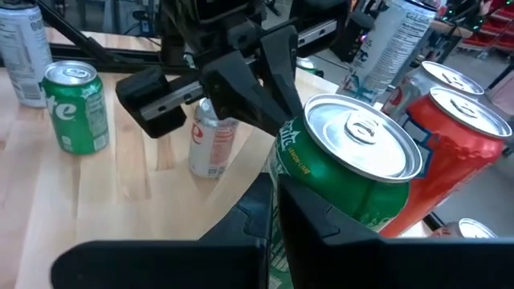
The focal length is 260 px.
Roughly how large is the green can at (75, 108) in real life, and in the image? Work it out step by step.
Real span ≈ 12.7 cm
Opposite edges: (69, 61), (82, 154)
Span in pixels = √((82 - 69)² + (154 - 61)²) = 94 px
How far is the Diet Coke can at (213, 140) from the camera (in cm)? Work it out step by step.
Real span ≈ 5.9 cm
Opposite edges: (191, 134), (232, 145)
Span in pixels = √((232 - 191)² + (145 - 134)²) = 42 px
Distance = focal length × real span / span in pixels = 260 × 5.9 / 42 = 36.5 cm
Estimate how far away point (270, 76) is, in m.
0.182
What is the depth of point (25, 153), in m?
0.356
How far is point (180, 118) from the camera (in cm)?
21.2
